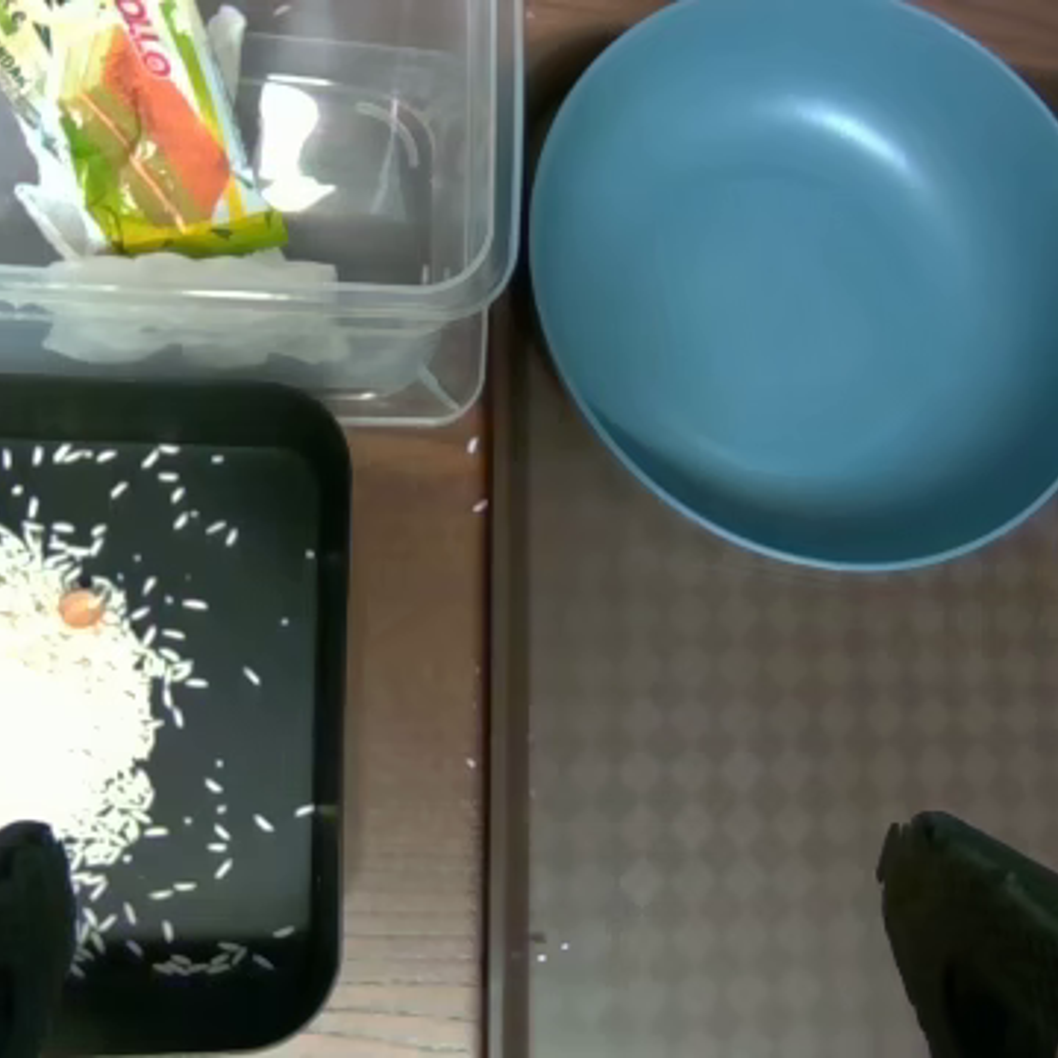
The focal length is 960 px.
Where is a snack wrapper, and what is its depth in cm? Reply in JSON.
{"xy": [107, 74], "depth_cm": 25.3}
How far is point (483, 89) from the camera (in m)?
0.243
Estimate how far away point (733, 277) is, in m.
0.350
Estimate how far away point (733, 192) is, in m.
0.356
